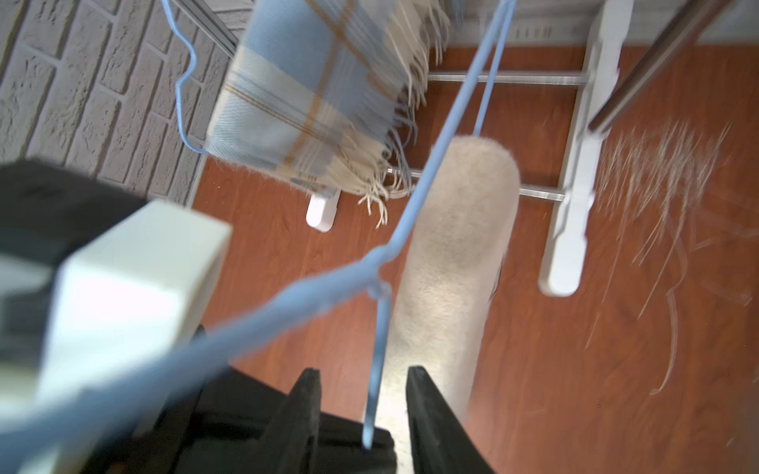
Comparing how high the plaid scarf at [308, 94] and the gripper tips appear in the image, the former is higher.
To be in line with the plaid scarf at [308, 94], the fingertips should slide 6.1cm to the left.
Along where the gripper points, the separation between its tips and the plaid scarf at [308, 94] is 23.7cm.
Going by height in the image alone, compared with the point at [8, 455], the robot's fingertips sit higher.
